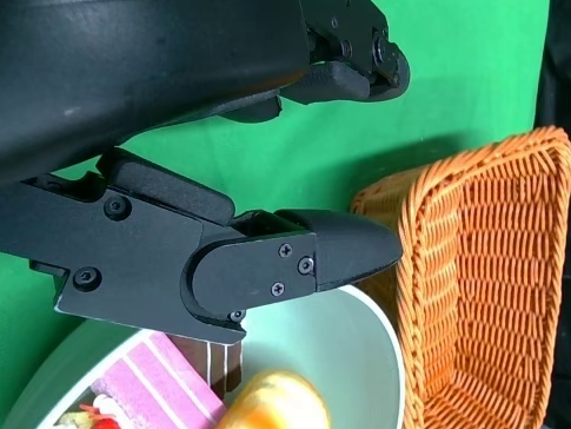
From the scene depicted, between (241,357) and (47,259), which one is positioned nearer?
(47,259)

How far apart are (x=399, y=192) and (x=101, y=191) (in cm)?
19.7

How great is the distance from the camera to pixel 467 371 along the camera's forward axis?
0.45 metres

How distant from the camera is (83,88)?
6.9cm

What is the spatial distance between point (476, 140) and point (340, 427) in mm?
272

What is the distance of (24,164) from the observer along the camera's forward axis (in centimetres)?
7.1

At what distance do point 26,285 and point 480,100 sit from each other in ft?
1.22

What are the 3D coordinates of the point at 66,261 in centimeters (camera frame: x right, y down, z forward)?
(-4.7, 1.0, 10.3)

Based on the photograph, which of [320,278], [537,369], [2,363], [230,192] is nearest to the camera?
[320,278]

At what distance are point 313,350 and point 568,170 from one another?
24.4cm

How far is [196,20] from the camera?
7.8 centimetres

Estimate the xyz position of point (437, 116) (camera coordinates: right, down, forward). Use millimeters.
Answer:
(125, -81, 371)

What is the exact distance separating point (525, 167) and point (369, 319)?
20.9 centimetres

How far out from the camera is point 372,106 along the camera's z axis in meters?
0.33

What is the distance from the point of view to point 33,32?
65 millimetres

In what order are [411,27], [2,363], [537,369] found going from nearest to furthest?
[2,363], [411,27], [537,369]

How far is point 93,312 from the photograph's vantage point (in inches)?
4.26

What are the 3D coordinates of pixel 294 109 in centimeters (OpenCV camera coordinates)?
(0.6, -6.6, 28.9)

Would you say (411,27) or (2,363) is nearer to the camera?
(2,363)

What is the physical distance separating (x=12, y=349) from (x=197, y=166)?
124mm

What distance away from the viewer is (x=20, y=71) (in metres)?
0.07

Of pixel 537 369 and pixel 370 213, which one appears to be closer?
pixel 370 213

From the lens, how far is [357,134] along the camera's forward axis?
325 mm
